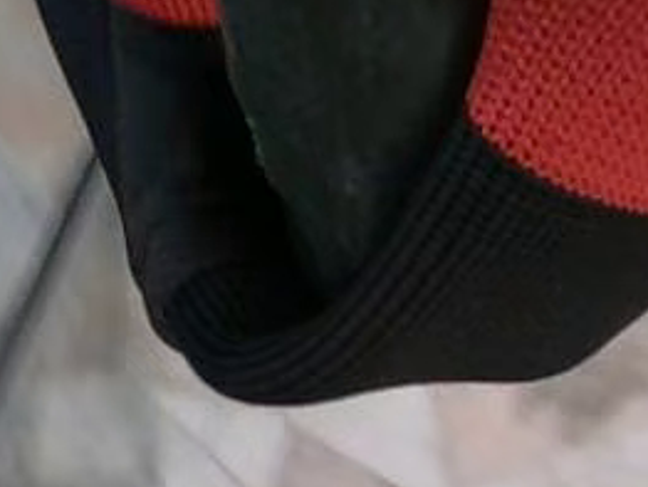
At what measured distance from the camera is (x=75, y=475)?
106.5 cm

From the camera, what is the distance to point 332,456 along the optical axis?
0.96 meters

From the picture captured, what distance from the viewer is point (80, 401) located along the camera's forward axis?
1.02 meters

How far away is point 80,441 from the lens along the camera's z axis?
3.424 ft

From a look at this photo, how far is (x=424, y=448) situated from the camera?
92.2cm

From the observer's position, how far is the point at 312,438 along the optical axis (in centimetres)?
95.7
